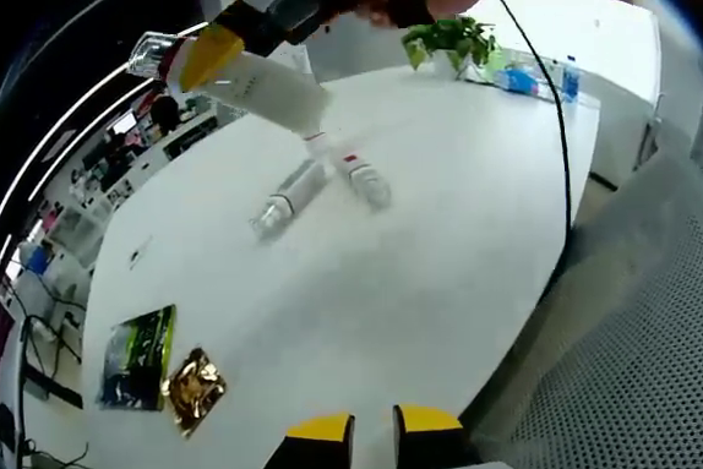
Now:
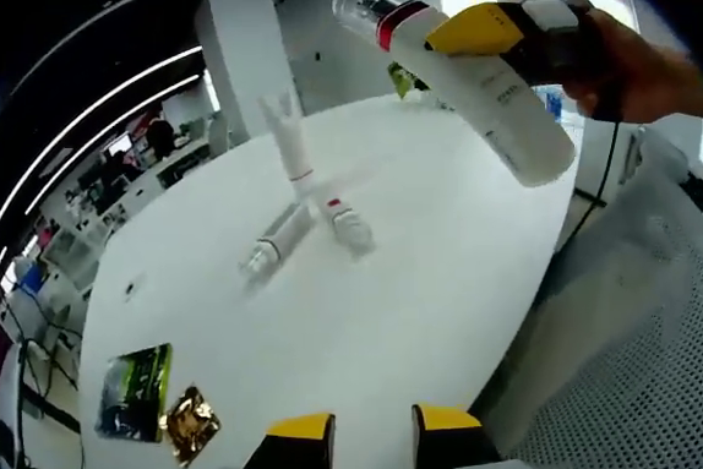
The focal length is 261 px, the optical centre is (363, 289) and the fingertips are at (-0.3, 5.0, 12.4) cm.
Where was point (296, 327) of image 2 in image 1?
[311, 282]
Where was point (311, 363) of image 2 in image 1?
[326, 321]
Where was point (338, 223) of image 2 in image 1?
[355, 178]
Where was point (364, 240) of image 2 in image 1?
[382, 195]
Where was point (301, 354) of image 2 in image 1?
[316, 311]
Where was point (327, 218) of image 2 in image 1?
[343, 174]
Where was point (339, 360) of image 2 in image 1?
[356, 319]
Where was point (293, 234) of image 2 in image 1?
[307, 190]
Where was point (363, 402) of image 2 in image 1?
[377, 368]
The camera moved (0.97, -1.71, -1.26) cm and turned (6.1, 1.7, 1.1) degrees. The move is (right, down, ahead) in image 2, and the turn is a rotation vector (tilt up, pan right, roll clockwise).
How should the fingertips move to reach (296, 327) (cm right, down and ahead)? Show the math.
Match in image 1: (311, 282)
Lens distortion: too large to triangulate
Depth ≈ 22.8 cm
Right of the camera ≈ -6.0 cm
Down from the camera ≈ 3.4 cm
Offset = (right, down, depth) - fingertips = (-6.0, 3.4, 22.8) - (-0.3, 5.0, 12.4) = (-5.7, -1.6, 10.4) cm
Between the fingers? no
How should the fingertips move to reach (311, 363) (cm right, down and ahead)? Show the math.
Match in image 1: (326, 321)
Lens distortion: too large to triangulate
Depth ≈ 20.2 cm
Right of the camera ≈ -4.2 cm
Down from the camera ≈ 6.0 cm
Offset = (right, down, depth) - fingertips = (-4.2, 6.0, 20.2) - (-0.3, 5.0, 12.4) = (-3.9, 1.0, 7.8) cm
Between the fingers? no
